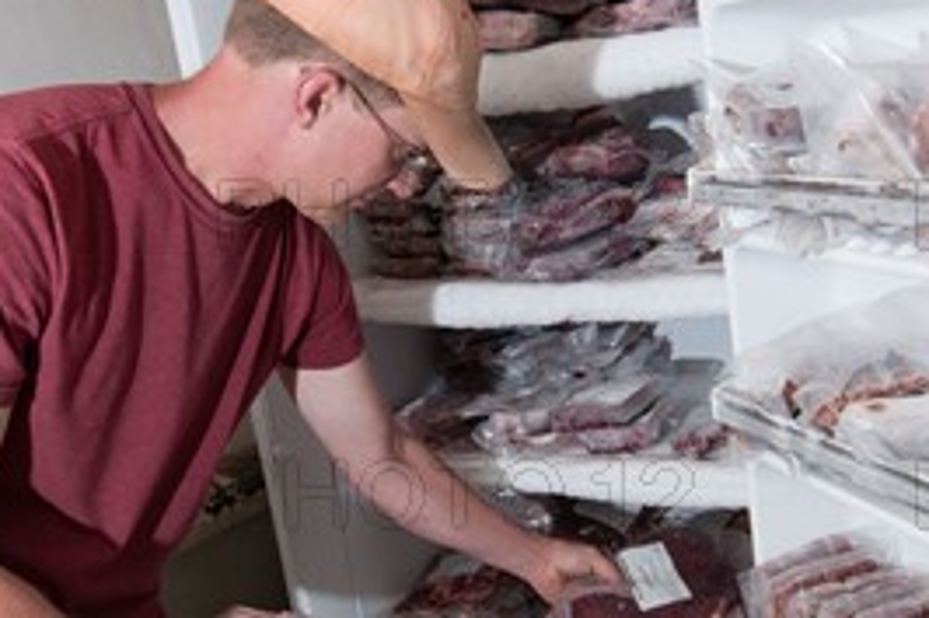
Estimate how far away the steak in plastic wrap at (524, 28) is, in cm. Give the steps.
Edge pixels: (478, 32), (564, 28)
Real size ≈ 11.3 cm
Size in pixels = sqrt((564 - 478)^2 + (32 - 28)^2) = 86 px
Focal length ≈ 1150 px
Depth = focal length * real size / size in pixels = 1150 * 11.3 / 86 = 151.1 cm
